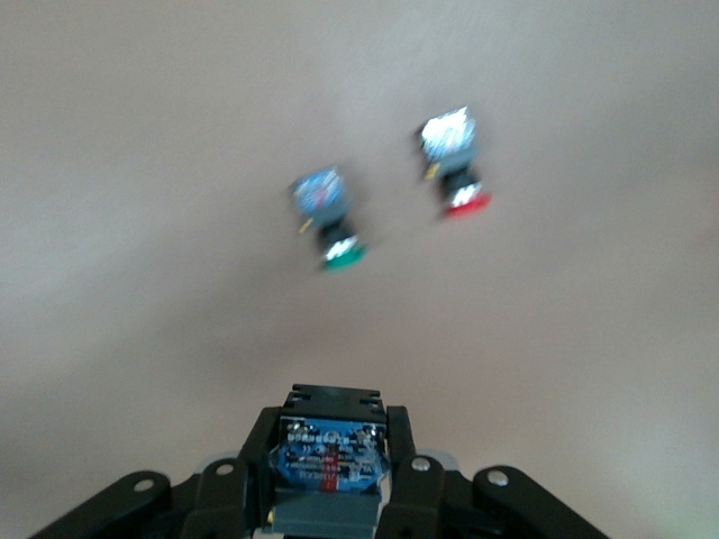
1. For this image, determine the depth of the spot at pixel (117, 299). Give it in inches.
15.3 in.
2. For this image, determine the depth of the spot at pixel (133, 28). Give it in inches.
12.8 in.
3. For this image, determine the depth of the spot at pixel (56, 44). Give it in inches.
12.9 in.
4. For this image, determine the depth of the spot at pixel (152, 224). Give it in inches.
14.6 in.
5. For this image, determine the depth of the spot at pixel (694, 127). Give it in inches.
14.3 in.
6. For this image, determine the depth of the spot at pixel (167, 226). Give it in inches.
14.6 in.
